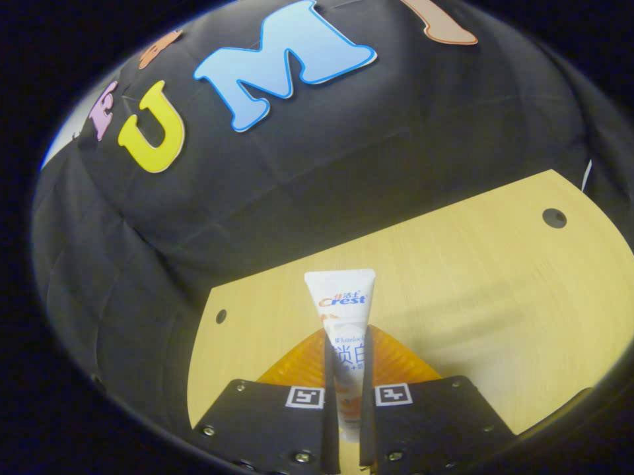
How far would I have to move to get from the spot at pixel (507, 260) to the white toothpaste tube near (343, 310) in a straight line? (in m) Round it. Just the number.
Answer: 0.31
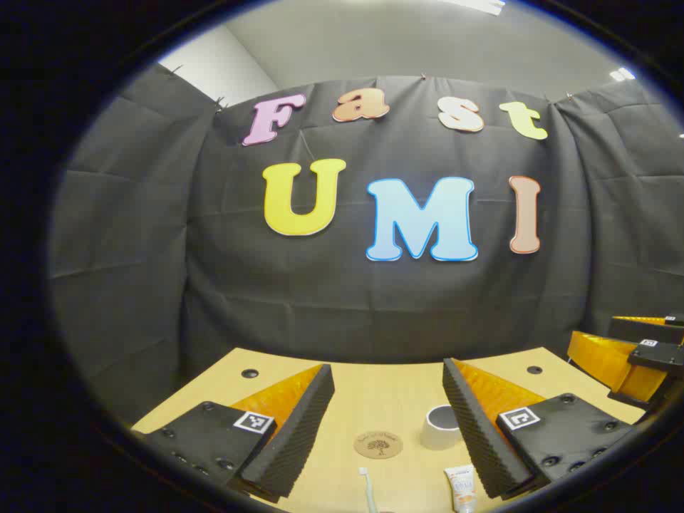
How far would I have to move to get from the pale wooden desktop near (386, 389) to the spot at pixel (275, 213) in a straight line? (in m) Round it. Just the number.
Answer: 0.72
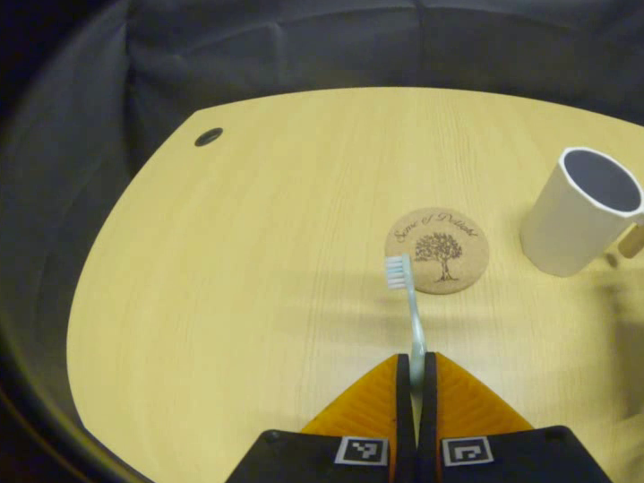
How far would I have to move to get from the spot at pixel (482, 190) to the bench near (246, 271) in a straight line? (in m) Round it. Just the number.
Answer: 0.26
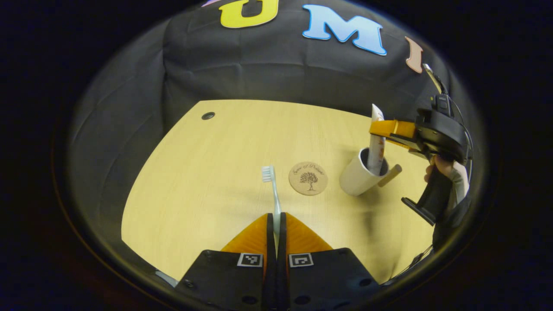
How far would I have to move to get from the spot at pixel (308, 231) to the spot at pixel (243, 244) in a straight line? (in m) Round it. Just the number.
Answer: 0.05
